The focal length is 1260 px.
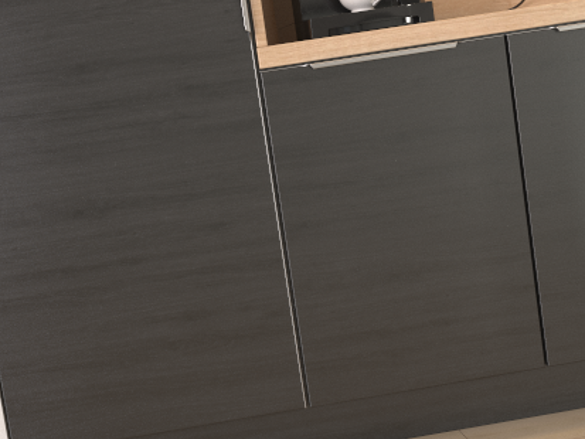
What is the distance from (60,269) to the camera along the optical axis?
247 cm

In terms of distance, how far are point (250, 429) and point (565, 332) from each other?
68cm

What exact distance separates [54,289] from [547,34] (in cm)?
111

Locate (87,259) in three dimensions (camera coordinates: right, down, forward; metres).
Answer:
(-0.41, 0.08, 2.47)

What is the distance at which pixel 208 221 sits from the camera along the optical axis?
2492 mm

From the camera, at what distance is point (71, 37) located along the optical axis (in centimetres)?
242

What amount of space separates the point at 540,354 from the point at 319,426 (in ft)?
1.58

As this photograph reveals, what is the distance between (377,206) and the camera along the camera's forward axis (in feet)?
8.29

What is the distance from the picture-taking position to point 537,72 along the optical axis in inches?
99.8

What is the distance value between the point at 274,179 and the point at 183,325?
13.5 inches

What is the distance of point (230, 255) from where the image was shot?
250cm

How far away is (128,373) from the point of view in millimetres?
2507

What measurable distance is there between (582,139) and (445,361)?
531 millimetres

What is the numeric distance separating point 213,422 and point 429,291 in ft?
1.69

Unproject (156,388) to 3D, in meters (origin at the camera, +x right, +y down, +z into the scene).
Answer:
(-0.27, 0.34, 2.52)

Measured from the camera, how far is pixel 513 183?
2.55m

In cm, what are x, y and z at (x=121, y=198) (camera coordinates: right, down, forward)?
(-34, -4, 247)

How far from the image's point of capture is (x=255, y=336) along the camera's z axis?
99.6 inches
